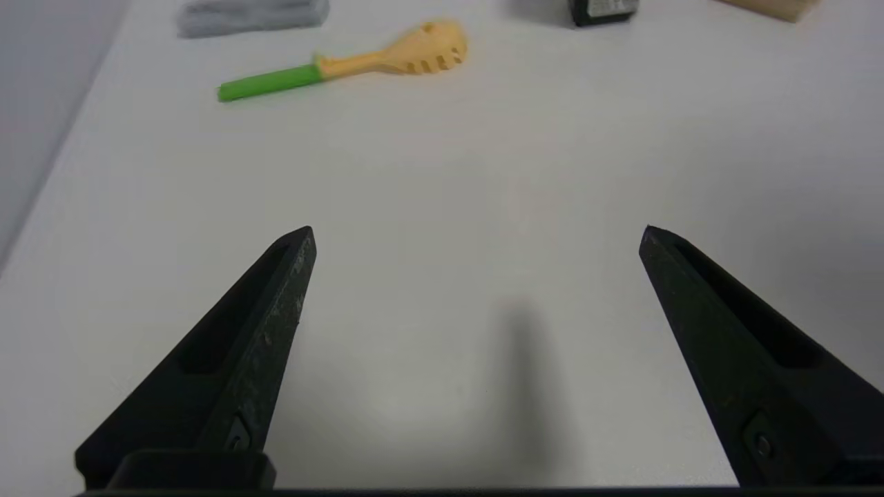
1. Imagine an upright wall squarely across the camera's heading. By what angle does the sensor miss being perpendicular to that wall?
34 deg.
